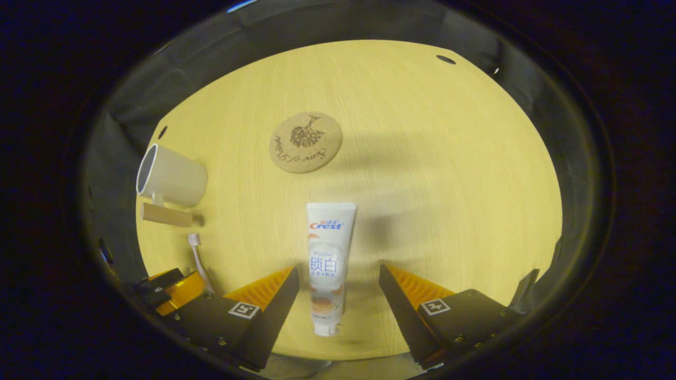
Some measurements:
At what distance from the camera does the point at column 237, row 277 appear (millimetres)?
Around 186 millimetres
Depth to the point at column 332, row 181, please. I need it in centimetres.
Around 18.5 centimetres
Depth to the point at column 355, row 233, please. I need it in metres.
Around 0.170 metres
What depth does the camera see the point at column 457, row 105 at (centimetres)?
Around 17.3 centimetres
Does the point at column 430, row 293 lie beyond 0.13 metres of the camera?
No
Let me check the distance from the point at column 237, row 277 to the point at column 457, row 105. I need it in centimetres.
Around 42.6 centimetres
